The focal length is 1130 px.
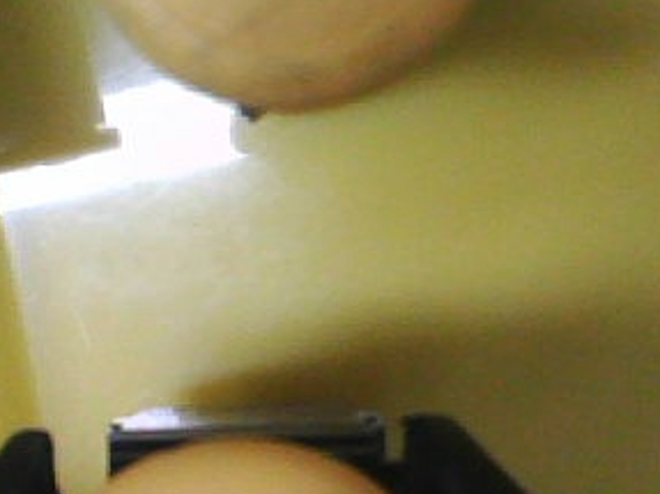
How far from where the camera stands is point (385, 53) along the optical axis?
0.324 feet

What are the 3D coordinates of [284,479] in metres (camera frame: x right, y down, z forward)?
(-0.004, 0.019, 0.092)

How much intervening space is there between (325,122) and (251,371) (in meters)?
0.040

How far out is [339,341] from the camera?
0.580 feet

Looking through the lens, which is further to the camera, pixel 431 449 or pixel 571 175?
pixel 571 175

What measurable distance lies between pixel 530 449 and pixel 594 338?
19 millimetres

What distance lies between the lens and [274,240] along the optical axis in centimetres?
17.6

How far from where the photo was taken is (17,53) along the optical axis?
174 mm

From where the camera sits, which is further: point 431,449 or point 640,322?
point 640,322

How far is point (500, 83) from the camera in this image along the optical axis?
0.172 meters

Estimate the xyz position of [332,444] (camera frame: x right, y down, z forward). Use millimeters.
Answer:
(0, 21, 120)

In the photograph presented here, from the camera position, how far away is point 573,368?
17.6 cm

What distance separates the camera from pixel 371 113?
17.3cm

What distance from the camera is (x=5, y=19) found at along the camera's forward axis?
0.569 feet

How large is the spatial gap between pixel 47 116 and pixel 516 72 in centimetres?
7.3

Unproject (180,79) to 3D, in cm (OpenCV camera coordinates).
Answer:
(-1.4, -1.5, 10.2)

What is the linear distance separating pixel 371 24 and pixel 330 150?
77mm

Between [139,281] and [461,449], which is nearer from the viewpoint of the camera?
[461,449]

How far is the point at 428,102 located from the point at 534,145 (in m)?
0.017

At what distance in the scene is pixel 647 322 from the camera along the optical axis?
0.175 m

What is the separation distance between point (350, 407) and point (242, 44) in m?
0.091
